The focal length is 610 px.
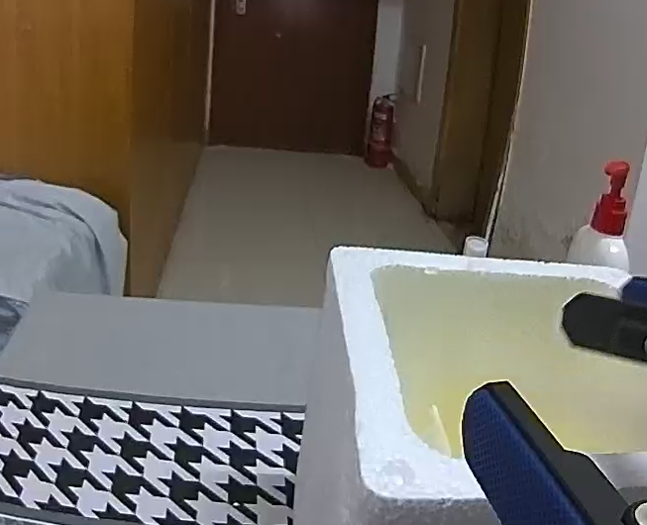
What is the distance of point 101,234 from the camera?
51.88 inches

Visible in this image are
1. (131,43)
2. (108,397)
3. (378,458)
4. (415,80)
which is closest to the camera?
(378,458)

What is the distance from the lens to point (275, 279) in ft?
7.50

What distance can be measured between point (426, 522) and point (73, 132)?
1364 mm

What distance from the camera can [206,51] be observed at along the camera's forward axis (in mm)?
3338

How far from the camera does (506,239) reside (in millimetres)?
2230

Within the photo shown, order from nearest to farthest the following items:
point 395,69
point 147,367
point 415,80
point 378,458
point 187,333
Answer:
point 378,458 → point 147,367 → point 187,333 → point 415,80 → point 395,69

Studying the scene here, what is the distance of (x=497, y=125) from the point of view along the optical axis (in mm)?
2459

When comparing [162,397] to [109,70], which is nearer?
[162,397]

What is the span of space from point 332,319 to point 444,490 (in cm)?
12.3

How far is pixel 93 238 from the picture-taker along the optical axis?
1.27m

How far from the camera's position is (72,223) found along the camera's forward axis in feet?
4.09

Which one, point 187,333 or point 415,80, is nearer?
point 187,333

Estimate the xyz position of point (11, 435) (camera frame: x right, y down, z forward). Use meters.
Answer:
(-0.205, 0.122, 0.363)

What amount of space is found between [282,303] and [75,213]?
3.218 ft

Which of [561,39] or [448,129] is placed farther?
[448,129]

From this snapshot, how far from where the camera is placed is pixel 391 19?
3.70 m

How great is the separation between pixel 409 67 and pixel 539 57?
5.475 feet

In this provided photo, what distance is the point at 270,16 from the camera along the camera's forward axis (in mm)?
3609

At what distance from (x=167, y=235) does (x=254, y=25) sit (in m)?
1.92

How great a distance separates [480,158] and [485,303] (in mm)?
2755

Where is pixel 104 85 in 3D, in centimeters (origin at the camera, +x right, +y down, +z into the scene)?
(-49.4, -40.4, 128.7)

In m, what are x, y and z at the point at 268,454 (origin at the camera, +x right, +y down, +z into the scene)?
(-0.034, 0.129, 0.397)
